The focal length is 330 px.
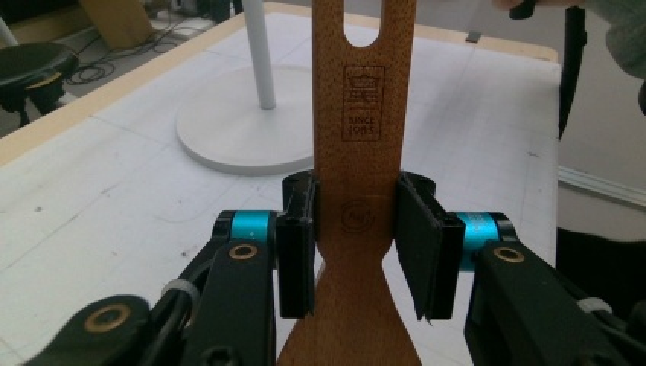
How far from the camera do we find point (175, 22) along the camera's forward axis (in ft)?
7.37

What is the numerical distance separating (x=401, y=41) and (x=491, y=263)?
5.9 centimetres

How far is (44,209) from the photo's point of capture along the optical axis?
0.30 m

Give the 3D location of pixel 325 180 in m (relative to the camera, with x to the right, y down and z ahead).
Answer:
(0.001, -0.001, 0.092)

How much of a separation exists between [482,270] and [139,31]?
2.48 meters

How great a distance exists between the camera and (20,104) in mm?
935

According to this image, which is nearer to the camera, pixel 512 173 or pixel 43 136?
pixel 512 173

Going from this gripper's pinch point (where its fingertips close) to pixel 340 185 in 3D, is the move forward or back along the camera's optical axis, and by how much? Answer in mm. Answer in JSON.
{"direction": "back", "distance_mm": 22}

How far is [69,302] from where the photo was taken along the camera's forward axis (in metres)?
0.23

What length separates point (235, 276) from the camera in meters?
0.06

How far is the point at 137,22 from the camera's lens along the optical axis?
1992 mm

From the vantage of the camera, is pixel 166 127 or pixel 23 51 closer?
pixel 166 127

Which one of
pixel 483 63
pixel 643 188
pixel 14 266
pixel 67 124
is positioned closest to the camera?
pixel 14 266

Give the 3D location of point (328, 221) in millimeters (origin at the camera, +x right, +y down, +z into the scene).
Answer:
(1, 11, 93)

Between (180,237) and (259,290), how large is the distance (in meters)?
0.24

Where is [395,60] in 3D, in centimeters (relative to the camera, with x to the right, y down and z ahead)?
(1.9, -3.3, 8.9)

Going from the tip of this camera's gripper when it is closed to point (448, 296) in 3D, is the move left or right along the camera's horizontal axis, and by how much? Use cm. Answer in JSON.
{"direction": "right", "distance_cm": 1.9}

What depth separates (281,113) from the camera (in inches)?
14.77

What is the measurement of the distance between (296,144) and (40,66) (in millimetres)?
1021

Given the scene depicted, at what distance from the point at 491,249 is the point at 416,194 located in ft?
0.07

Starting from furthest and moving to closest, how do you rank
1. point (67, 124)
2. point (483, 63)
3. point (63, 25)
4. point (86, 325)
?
point (63, 25) → point (483, 63) → point (67, 124) → point (86, 325)

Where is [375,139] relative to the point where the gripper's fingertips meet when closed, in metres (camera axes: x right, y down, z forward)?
(0.005, -0.020, -0.020)

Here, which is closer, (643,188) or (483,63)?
(483,63)

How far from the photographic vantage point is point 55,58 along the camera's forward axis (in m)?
0.97

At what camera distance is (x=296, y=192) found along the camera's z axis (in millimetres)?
86

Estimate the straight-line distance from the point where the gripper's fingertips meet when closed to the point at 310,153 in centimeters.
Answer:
21.6

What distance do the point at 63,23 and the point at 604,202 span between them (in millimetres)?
3103
